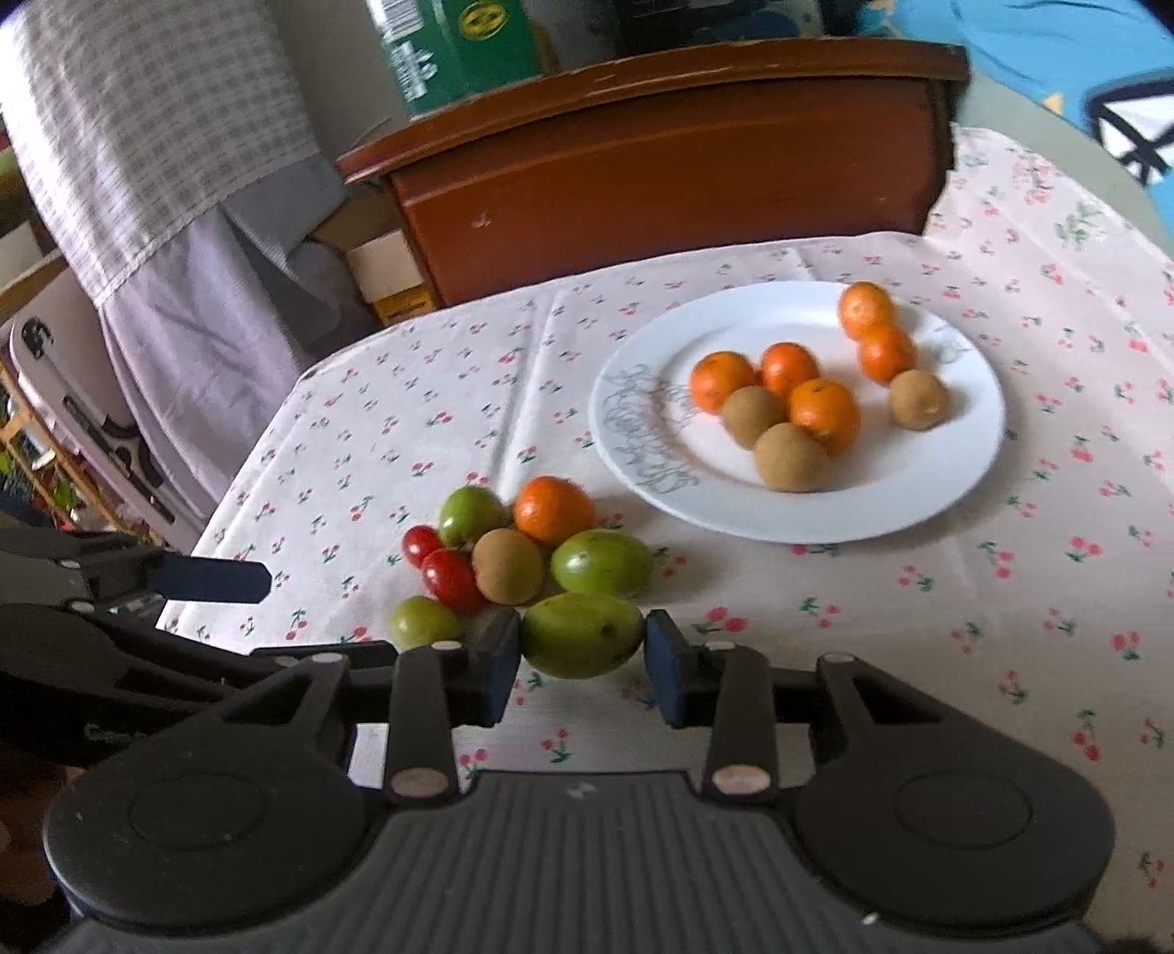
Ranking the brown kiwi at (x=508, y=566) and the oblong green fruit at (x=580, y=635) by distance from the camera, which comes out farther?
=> The farther one is the brown kiwi.
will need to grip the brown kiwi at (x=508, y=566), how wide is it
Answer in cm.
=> I'd estimate 2.8 centimeters.
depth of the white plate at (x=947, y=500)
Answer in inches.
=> It's roughly 6.8 inches from the lens.
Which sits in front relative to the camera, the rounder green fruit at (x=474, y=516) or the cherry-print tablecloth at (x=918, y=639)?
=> That would be the cherry-print tablecloth.
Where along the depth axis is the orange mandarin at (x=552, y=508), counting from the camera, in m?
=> Approximately 0.215 meters.
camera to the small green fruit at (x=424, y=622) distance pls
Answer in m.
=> Roughly 0.198 meters from the viewpoint.
